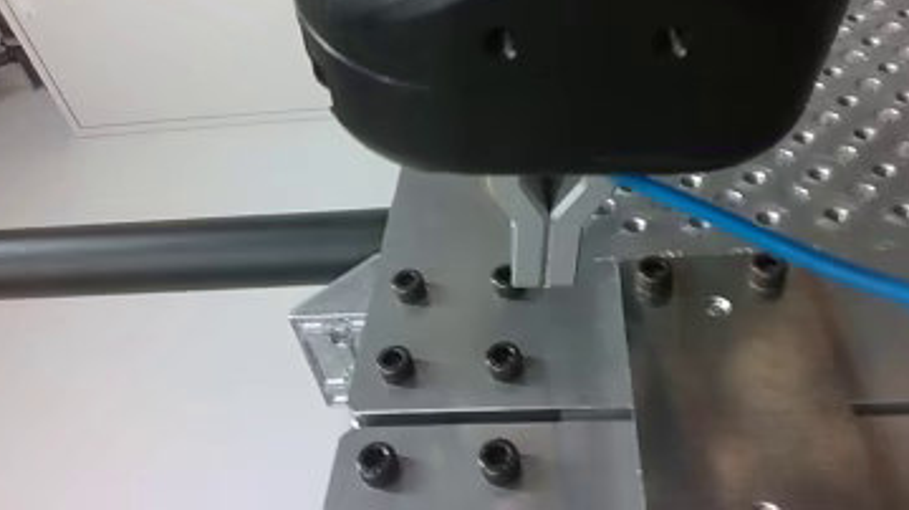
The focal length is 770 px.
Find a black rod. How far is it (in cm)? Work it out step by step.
Location: (261, 251)
Endpoints: (163, 223), (167, 289)
Span in the image = √((167 - 163)² + (289 - 223)²) = 66 px
Real span ≈ 2.7 cm
Distance = focal length · real span / span in the image = 770 · 2.7 / 66 = 31.5 cm
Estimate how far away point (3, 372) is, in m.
1.194
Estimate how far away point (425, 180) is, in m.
0.274
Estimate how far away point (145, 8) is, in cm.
142.1
